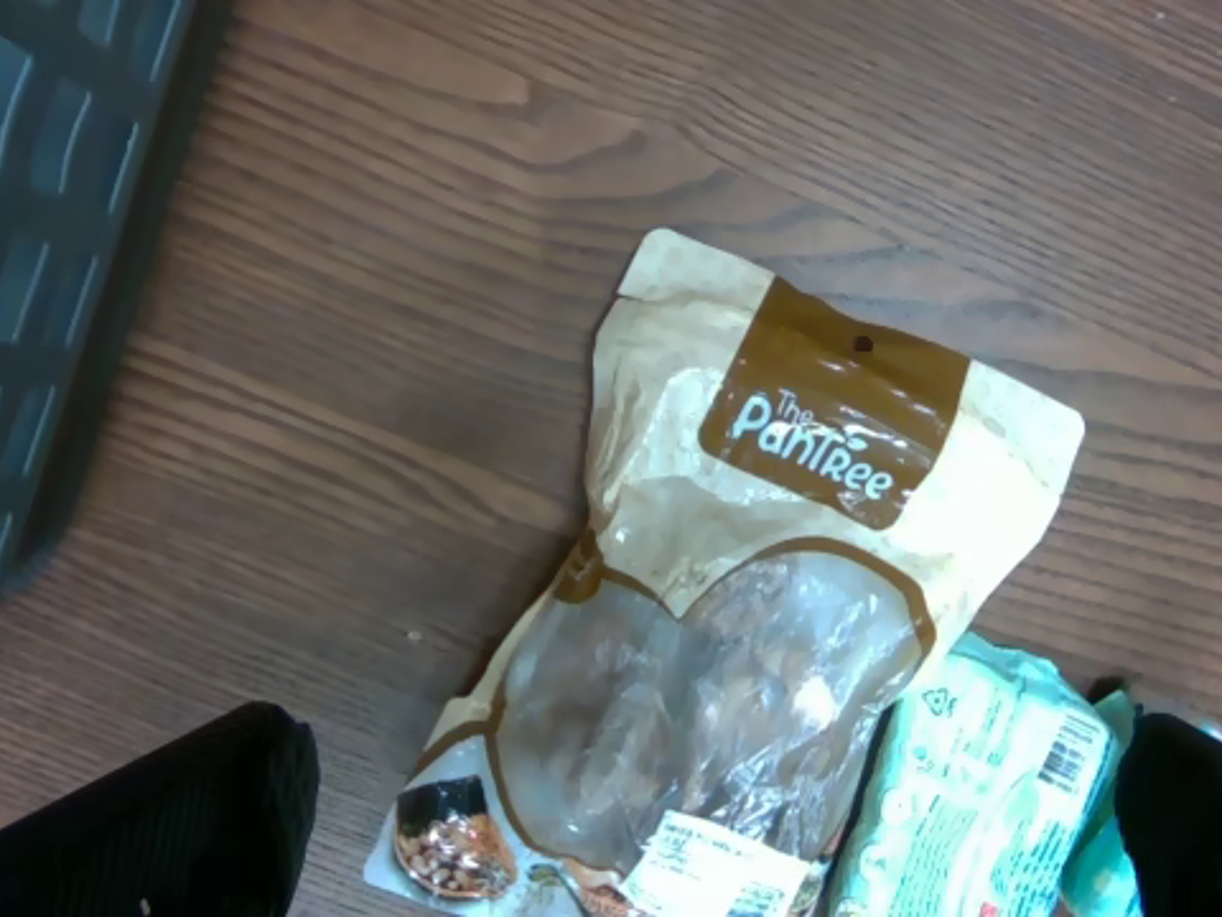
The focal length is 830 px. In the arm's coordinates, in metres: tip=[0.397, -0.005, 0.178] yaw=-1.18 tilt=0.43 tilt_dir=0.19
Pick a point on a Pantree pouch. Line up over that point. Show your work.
Pantree pouch: pixel (777, 587)
Going straight down, the gripper lands at: (653, 557)
Error right in the picture ~ 0.037 m
Error up in the picture ~ -0.009 m
Picture right, in the arm's axes = (cos(yaw), sin(yaw)) = (cos(-1.18), sin(-1.18)) = (0.381, -0.925)
Picture up, in the arm's axes = (-sin(yaw), cos(yaw)) = (0.925, 0.381)
Move = error right * picture right + error up * picture up = 0.037 * (0.381, -0.925) + (-0.009) * (0.925, 0.381) = (0.006, -0.038) m
Target = tip + move = (0.397, -0.005) + (0.006, -0.038) = (0.403, -0.043) m
Length of the move = sqrt(0.006**2 + (-0.038)**2) = 0.038 m
Lined up to begin with (within 0.02 m)? 0.038 >= 0.02, so no
